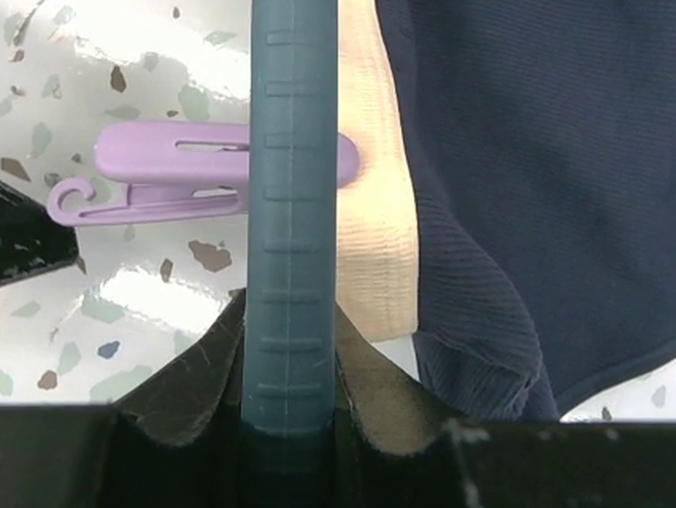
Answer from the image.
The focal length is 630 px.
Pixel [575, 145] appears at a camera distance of 0.25 m.
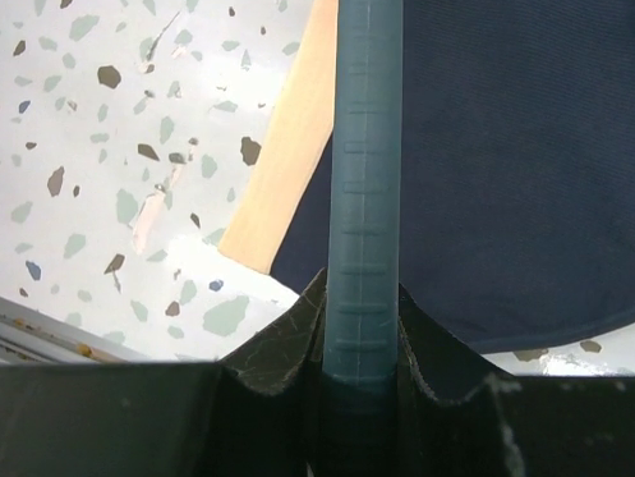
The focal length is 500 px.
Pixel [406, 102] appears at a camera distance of 0.28 m.
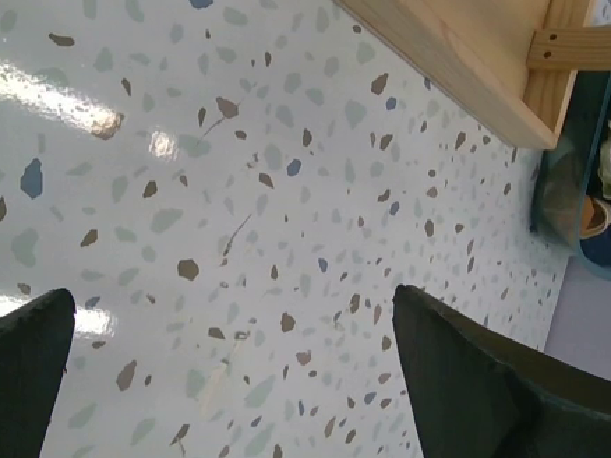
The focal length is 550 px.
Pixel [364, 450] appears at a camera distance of 0.58 m.
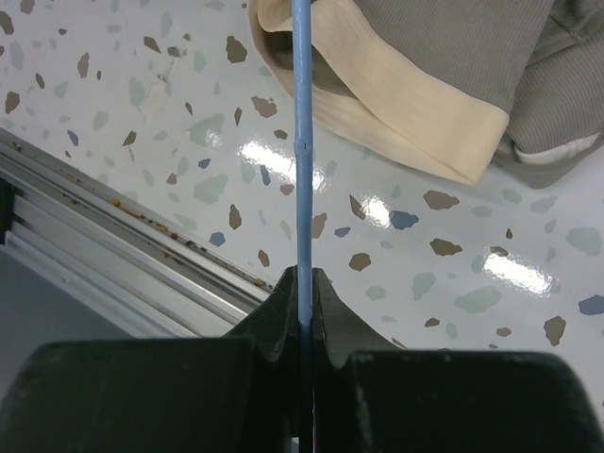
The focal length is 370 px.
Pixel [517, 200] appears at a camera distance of 0.22 m.
